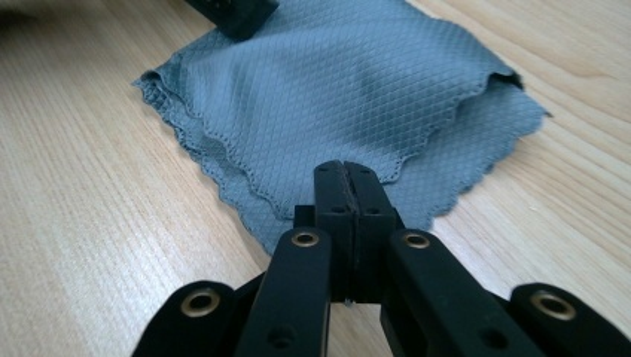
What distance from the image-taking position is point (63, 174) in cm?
12.5

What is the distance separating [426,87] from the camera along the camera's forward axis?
0.103 m

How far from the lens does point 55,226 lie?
115mm

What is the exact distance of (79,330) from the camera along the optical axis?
10.0 centimetres

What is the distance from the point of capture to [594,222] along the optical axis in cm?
11.8

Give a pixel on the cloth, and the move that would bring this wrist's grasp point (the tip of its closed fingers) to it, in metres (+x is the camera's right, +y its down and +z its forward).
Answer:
(328, 89), offset (-0.004, -0.038, 0.002)

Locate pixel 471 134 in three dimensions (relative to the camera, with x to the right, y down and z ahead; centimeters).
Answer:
(6.3, -1.8, 13.1)

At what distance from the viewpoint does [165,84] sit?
0.143 metres

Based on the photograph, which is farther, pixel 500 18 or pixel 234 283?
pixel 500 18

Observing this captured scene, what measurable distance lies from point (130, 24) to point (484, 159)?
0.184 m

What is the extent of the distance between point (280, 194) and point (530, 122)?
104mm

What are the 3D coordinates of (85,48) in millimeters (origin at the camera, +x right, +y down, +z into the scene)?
(-114, -64, 159)

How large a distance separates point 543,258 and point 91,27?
0.752 feet

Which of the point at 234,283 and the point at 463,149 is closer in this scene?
the point at 234,283

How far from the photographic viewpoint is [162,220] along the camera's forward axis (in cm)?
11.7

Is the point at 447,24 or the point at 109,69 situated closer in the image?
the point at 447,24

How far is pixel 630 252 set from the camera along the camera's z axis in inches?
4.47

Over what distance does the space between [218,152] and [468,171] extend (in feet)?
0.317
